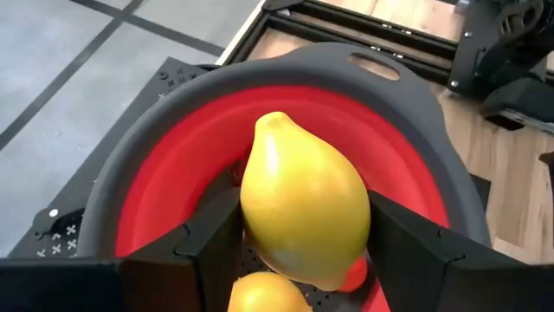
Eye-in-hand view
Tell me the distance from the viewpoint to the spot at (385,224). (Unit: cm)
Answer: 8.5 cm
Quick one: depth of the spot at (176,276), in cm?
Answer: 5.1 cm
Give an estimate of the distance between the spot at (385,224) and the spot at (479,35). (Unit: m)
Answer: 0.506 m
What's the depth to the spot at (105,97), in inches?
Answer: 55.7 in
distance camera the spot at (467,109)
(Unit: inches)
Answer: 16.3 in
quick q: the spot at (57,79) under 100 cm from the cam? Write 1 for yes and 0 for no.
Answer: 0
